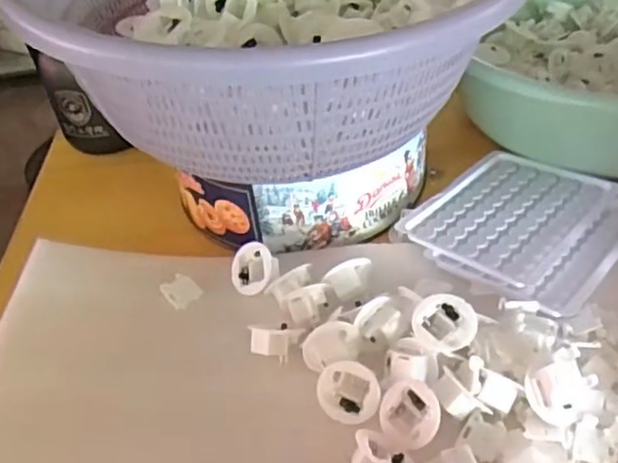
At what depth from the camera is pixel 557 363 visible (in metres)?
0.324

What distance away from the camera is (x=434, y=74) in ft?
1.148

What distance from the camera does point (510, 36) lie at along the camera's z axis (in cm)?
57.5

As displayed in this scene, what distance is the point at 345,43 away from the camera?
1.097ft

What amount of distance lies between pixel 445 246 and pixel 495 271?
0.036 meters

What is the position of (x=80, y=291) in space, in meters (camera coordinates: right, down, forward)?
(-0.136, 0.036, 0.400)

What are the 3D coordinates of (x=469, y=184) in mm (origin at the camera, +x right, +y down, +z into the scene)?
(114, -33, 465)

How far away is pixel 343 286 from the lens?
15.20 inches

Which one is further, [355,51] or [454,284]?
[454,284]

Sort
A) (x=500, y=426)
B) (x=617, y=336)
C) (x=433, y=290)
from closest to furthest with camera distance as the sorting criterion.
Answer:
(x=500, y=426) < (x=617, y=336) < (x=433, y=290)

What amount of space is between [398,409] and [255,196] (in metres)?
0.161

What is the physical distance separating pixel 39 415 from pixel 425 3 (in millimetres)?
306

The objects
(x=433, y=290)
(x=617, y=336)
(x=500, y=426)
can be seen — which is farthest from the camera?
(x=433, y=290)

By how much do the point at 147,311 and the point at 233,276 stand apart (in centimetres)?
5.6

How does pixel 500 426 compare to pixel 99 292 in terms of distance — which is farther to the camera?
pixel 99 292

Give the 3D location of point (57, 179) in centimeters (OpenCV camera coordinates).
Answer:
(-21.0, -4.4, 56.2)

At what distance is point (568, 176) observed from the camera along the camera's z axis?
1.508ft

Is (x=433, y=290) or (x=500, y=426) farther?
(x=433, y=290)

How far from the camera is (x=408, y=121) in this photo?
36.4cm

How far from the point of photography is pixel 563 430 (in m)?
0.310

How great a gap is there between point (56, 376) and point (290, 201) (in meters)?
0.168

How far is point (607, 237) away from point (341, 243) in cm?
17.0

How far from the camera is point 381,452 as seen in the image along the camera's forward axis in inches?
12.67
